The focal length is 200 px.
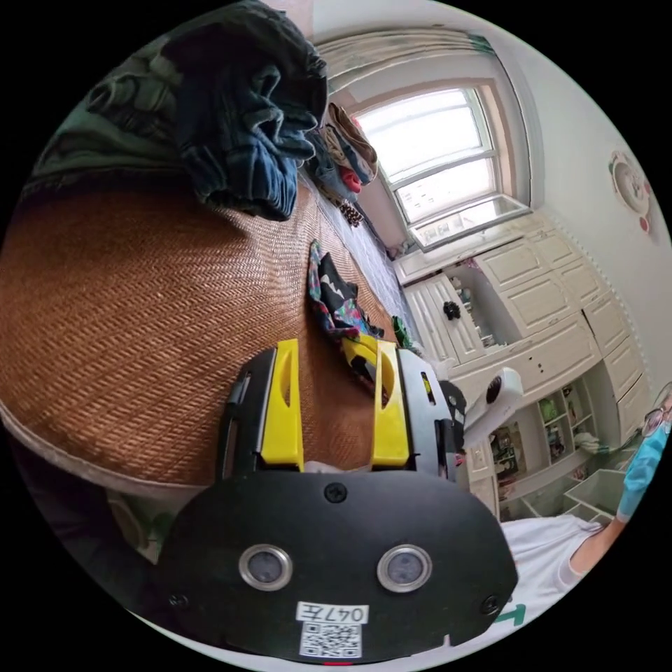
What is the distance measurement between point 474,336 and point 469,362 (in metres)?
0.373

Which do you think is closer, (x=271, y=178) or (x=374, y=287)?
(x=271, y=178)

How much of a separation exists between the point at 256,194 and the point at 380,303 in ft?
4.079

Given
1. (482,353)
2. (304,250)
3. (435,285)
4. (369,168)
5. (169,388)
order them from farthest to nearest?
(435,285) > (482,353) > (369,168) > (304,250) > (169,388)

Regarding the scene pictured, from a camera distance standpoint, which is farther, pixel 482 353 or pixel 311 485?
pixel 482 353

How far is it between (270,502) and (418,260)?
3511 mm

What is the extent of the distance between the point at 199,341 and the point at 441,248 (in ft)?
11.687

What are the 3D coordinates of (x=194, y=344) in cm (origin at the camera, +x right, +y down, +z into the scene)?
(-13.1, 0.2, 15.2)

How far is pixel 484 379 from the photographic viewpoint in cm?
193.2

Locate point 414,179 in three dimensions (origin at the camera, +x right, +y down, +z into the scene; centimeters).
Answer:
(128.2, -271.1, 247.3)

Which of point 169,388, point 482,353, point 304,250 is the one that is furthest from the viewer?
point 482,353

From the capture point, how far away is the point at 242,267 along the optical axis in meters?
0.231

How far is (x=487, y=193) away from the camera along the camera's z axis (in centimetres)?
225.5

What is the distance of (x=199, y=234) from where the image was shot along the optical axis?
173 millimetres

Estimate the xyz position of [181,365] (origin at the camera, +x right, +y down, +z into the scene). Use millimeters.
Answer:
(-136, 21, 139)

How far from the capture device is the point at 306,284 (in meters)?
0.392

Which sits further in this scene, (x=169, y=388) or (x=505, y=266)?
(x=505, y=266)

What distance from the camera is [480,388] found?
1.917 m

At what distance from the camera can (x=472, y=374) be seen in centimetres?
203.6

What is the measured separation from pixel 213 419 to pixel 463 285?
367.3 centimetres

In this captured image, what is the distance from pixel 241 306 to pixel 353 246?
3.901ft

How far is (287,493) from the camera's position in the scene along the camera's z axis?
46mm

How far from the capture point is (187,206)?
0.520ft
